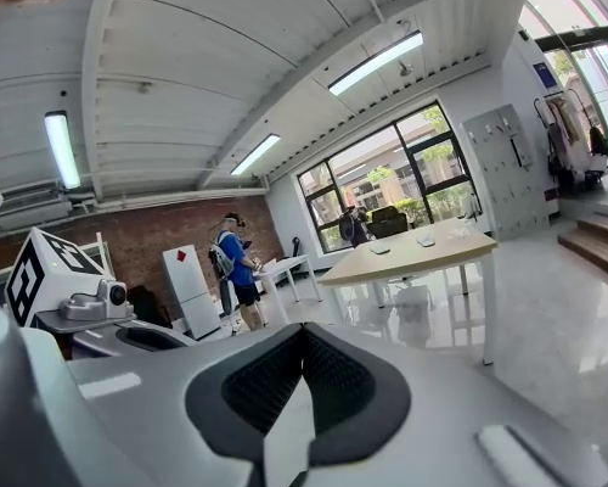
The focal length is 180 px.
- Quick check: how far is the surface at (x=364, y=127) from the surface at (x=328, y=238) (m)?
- approx. 2.607 m
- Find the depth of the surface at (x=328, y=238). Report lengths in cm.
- approx. 450.7 cm
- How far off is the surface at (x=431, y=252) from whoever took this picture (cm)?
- approx. 83.3 cm
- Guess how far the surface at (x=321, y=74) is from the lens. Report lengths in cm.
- approx. 171.6 cm
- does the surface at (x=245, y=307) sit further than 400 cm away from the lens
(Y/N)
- N
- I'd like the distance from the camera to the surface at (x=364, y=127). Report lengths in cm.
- approx. 296.3 cm
